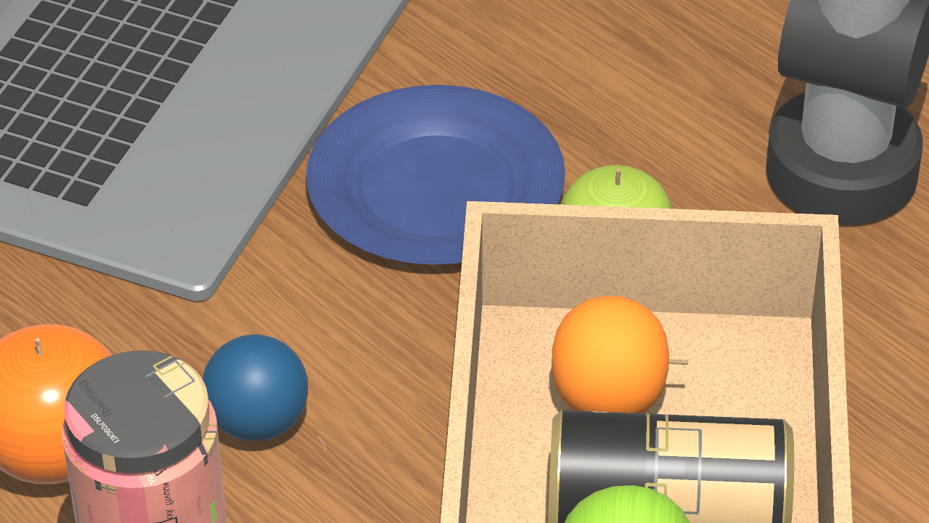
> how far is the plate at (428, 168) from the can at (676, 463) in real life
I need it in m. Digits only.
0.31
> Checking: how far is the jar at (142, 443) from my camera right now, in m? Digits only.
1.33
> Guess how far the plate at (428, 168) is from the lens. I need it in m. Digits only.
1.67
